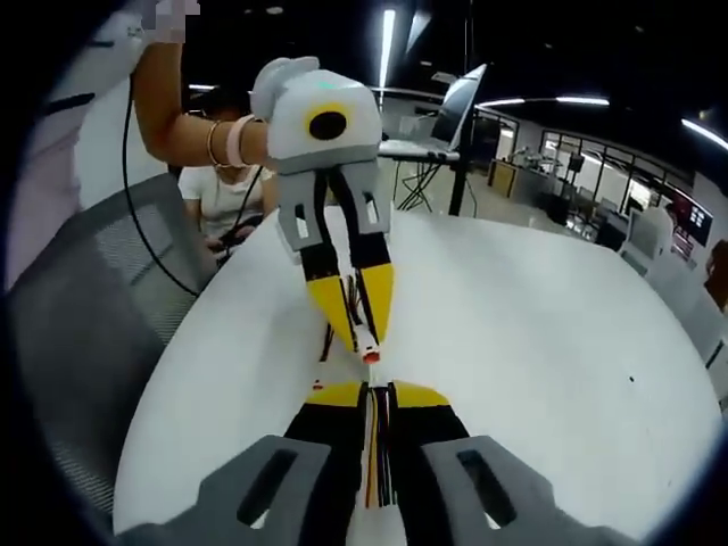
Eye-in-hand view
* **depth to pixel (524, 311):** 283 mm.
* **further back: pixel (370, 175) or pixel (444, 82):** Pixel (444, 82).
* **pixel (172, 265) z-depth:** 231 mm.
